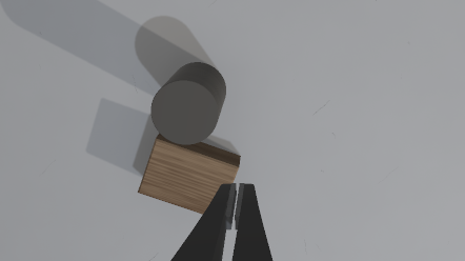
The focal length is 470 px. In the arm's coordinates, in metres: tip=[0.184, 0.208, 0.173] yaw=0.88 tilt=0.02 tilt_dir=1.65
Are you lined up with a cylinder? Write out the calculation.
Cylinder: at (189, 103)
Going straight down, the gripper lands at: (251, 79)
Error right in the image ≈ -0.031 m
Error up in the image ≈ -0.001 m
Image right, in the arm's axes = (cos(yaw), sin(yaw)) = (cos(0.88), sin(0.88)) = (0.637, 0.771)
Image up, in the arm's axes = (-sin(yaw), cos(yaw)) = (-0.771, 0.637)
Move = error right × image right + error up × image up = -0.031 × (0.637, 0.771) + (-0.001) × (-0.771, 0.637) = (-0.019, -0.025) m
Goal = tip + move = (0.184, 0.208) + (-0.019, -0.025) = (0.165, 0.183) m
Length of the move = √((-0.019)² + (-0.025)²) = 0.031 m
Lined up (within 0.02 m)? 0.031 ≥ 0.02, so no
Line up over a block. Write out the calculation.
Block: at (187, 173)
Going straight down, the gripper lands at: (251, 79)
Error right in the image ≈ -0.040 m
Error up in the image ≈ -0.055 m
Image right, in the arm's axes = (cos(yaw), sin(yaw)) = (cos(0.88), sin(0.88)) = (0.637, 0.771)
Image up, in the arm's axes = (-sin(yaw), cos(yaw)) = (-0.771, 0.637)
Move = error right × image right + error up × image up = -0.040 × (0.637, 0.771) + (-0.055) × (-0.771, 0.637) = (0.017, -0.066) m
Goal = tip + move = (0.184, 0.208) + (0.017, -0.066) = (0.201, 0.142) m
Length of the move = √(0.017² + (-0.066)²) = 0.068 m
Lined up before the move (within 0.02 m)? 0.068 ≥ 0.02, so no
